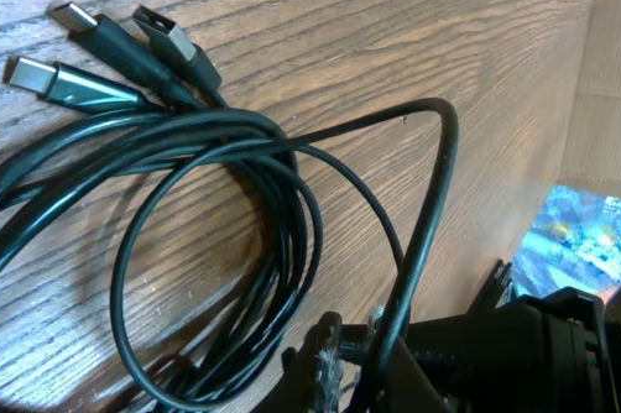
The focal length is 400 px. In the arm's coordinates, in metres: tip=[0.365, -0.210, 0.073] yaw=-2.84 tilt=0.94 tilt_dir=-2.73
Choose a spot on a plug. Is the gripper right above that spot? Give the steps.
Plug: at (74, 89)
Going straight down, the gripper lands at: (163, 232)
Error right in the picture ≈ -0.019 m
Error up in the picture ≈ 0.052 m
Picture right, in the arm's axes = (cos(yaw), sin(yaw)) = (cos(-2.84), sin(-2.84)) = (-0.955, -0.297)
Picture up, in the arm's axes = (-sin(yaw), cos(yaw)) = (0.297, -0.955)
Move = error right × picture right + error up × picture up = -0.019 × (-0.955, -0.297) + 0.052 × (0.297, -0.955) = (0.034, -0.044) m
Target = tip + move = (0.365, -0.210) + (0.034, -0.044) = (0.399, -0.254) m
Distance to move = √(0.034² + (-0.044)²) = 0.056 m
Lined up (within 0.02 m)? 0.056 ≥ 0.02, so no
